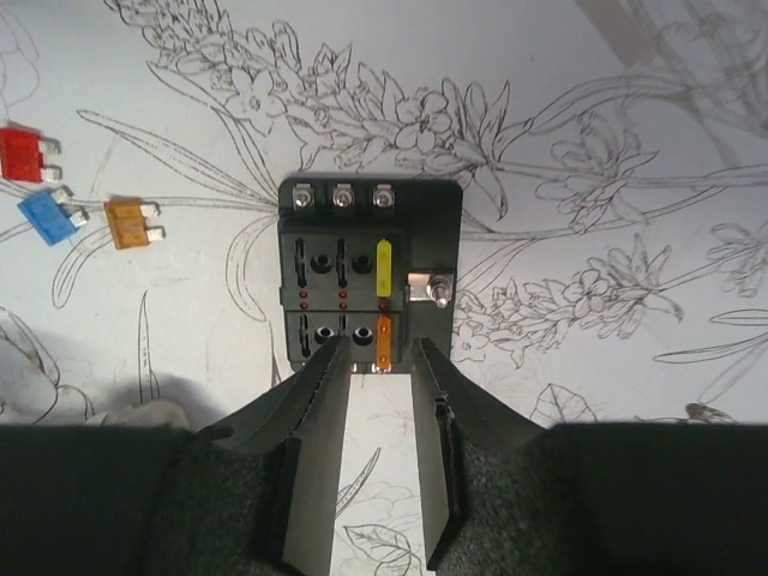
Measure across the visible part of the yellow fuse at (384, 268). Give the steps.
True span ≈ 2.1 cm
Edge pixels: (384, 239), (384, 297)
Span in the image = 297 - 239 = 58 px
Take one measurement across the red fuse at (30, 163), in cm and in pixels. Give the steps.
True span ≈ 1.8 cm
Edge pixels: (30, 131), (30, 181)
Span in the image = 181 - 131 = 50 px
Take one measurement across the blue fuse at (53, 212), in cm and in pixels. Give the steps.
True span ≈ 1.6 cm
Edge pixels: (35, 227), (69, 200)
Span in the image = √((69 - 35)² + (227 - 200)²) = 43 px
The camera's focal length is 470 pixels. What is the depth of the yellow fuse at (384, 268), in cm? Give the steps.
Depth = focal length · true span / span in the image = 470 · 2.1 / 58 = 17.0 cm
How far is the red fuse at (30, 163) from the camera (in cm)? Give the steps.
Depth = focal length · true span / span in the image = 470 · 1.8 / 50 = 16.9 cm
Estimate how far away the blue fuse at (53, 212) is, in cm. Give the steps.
Depth = focal length · true span / span in the image = 470 · 1.6 / 43 = 17.5 cm
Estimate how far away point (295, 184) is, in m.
0.179
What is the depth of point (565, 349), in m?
0.214
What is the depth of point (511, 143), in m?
0.178
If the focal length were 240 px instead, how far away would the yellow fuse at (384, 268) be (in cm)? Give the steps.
Depth = focal length · true span / span in the image = 240 · 2.1 / 58 = 8.7 cm
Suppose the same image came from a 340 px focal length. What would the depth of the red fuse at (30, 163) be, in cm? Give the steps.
Depth = focal length · true span / span in the image = 340 · 1.8 / 50 = 12.2 cm
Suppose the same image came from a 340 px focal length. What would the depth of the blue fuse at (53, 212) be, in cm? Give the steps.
Depth = focal length · true span / span in the image = 340 · 1.6 / 43 = 12.7 cm
